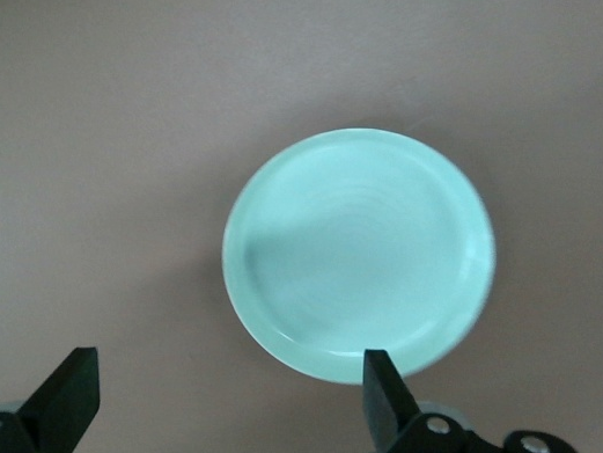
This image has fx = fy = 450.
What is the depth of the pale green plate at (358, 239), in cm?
31.4
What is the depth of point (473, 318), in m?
0.318
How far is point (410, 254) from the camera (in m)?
0.317
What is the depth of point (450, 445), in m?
0.097
